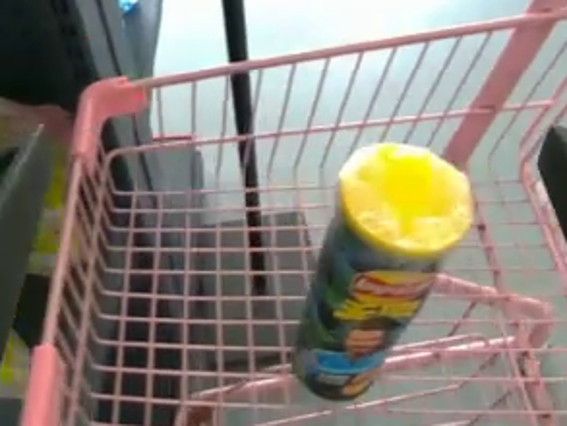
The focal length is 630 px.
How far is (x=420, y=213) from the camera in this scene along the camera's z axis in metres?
0.288

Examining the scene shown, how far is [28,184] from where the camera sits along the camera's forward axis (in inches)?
4.28

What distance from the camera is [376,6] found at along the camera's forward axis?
5.542 ft

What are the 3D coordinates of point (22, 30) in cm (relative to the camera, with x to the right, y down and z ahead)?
(-18.5, -12.9, 43.1)

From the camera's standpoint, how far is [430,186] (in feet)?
0.970

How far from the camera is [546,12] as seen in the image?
0.453 meters

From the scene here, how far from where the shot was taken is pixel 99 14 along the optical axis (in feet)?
1.591

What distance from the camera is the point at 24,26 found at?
0.430 meters

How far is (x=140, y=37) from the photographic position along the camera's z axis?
759mm

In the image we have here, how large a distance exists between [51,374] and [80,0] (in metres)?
0.262

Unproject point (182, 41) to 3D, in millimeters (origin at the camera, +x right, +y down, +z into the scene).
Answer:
(-258, -441, 1594)

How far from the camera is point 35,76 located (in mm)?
464

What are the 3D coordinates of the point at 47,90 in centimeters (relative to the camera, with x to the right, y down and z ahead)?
(-18.2, -9.5, 47.5)
